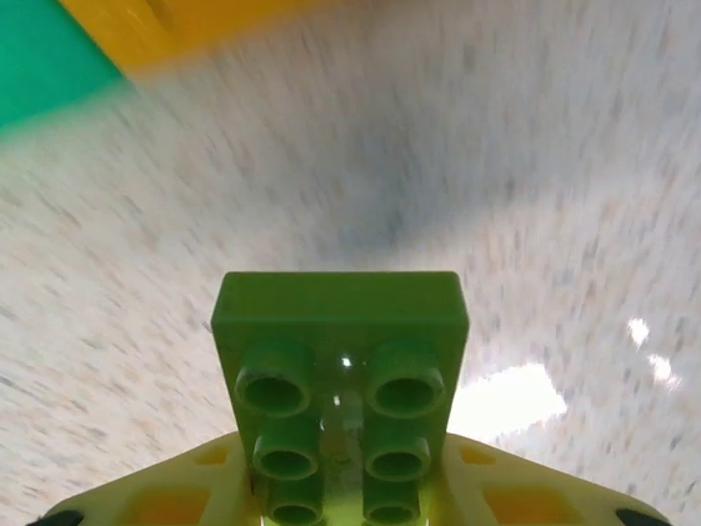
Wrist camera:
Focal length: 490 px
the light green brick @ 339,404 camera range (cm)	7.1
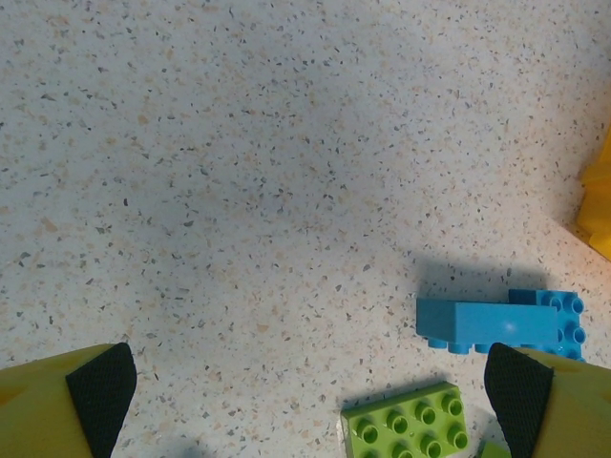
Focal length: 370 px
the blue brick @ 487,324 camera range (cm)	17.5
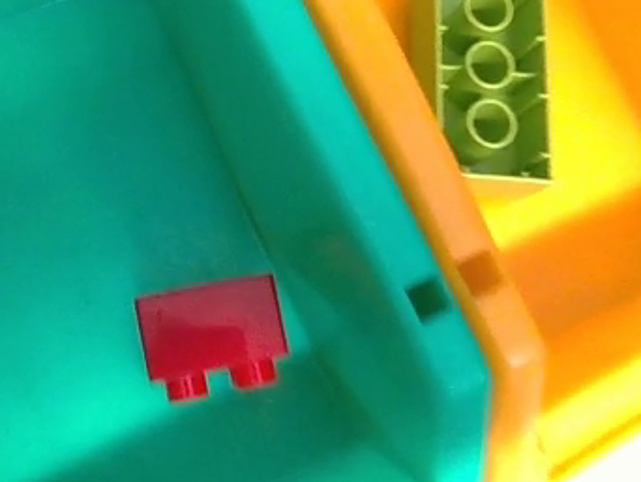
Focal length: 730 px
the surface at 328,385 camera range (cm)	19.2
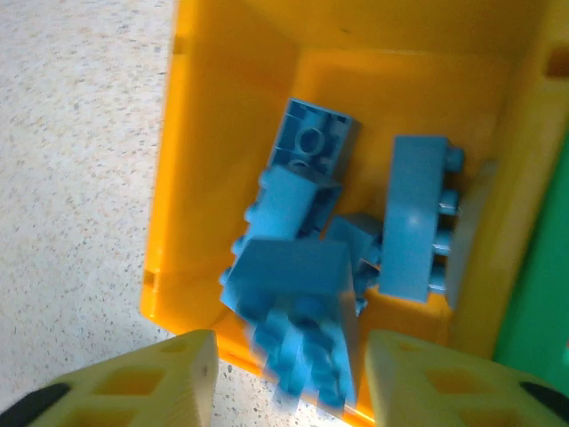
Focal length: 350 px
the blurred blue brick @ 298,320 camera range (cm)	8.6
